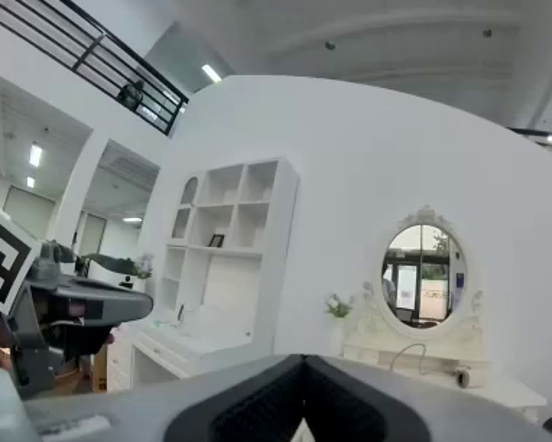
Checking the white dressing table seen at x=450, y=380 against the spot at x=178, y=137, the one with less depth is the white dressing table seen at x=450, y=380.
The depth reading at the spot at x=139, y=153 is 8.7 ft.
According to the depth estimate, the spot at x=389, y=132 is 4.4 ft from the camera.
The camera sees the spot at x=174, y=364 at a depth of 2.8 ft.
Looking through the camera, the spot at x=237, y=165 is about 5.2 ft away.
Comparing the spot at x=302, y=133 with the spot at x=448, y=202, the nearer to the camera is the spot at x=448, y=202.
